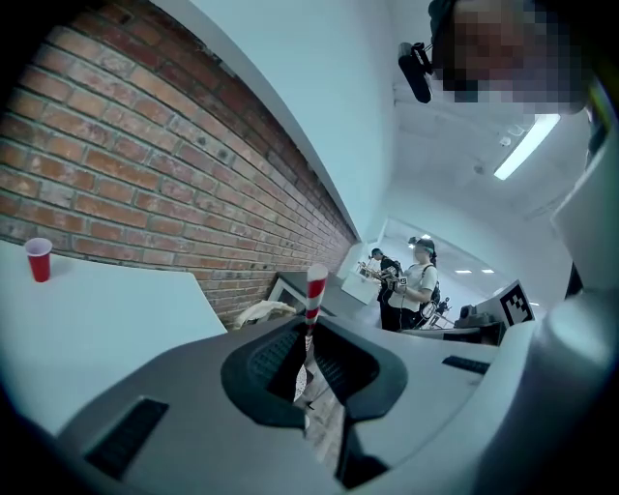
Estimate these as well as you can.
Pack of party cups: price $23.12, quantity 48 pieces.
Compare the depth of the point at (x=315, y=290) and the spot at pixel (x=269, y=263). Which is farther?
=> spot at pixel (x=269, y=263)
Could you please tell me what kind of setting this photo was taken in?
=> It was taken indoors, in a bright room with white walls and a brick wall on one side.
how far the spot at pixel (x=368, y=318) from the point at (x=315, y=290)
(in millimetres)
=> 1200
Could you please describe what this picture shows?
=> A wide-angle view from a gripper shows a red-and-white striped object at its jaws, a red cup on a white table beside a brick wall, and people standing in the background of a bright room, with a person whose face is blurred at the upper right.
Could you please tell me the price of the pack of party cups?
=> The pack of party cups is priced at $23.12.
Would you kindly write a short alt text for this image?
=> Fisheye view from a gripper holding a red-and-white striped object, with a brick wall, a white table and people in the background.
